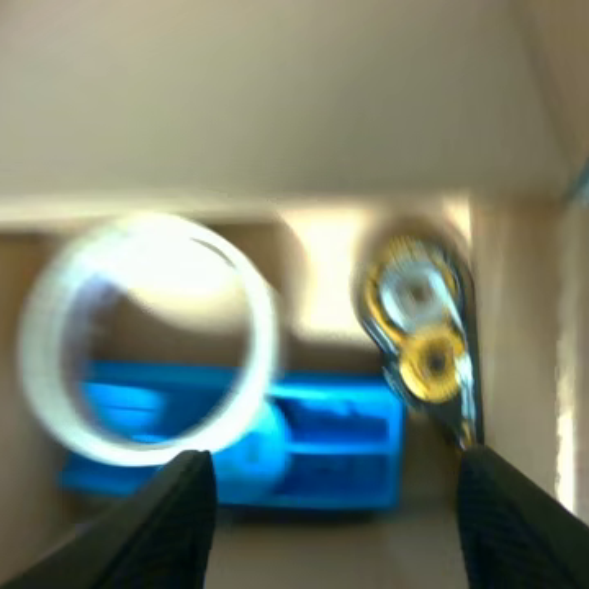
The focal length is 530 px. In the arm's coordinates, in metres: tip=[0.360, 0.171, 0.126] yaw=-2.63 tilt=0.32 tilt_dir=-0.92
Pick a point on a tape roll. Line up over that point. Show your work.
Tape roll: at (87, 272)
Spot straight below the gripper: (348, 335)
Gap right in the picture: about -0.103 m
Gap up in the picture: about 0.029 m
Picture right, in the arm's axes = (cos(yaw), sin(yaw)) = (cos(-2.63), sin(-2.63)) = (-0.872, -0.490)
Picture up, in the arm's axes = (-sin(yaw), cos(yaw)) = (0.490, -0.872)
Move = gap right * picture right + gap up * picture up = -0.103 * (-0.872, -0.490) + 0.029 * (0.490, -0.872) = (0.104, 0.025) m
Target = tip + move = (0.360, 0.171) + (0.104, 0.025) = (0.464, 0.196) m
Distance to move = sqrt(0.104^2 + 0.025^2) = 0.107 m
Already lined up (within 0.02 m)? 0.107 >= 0.02, so no
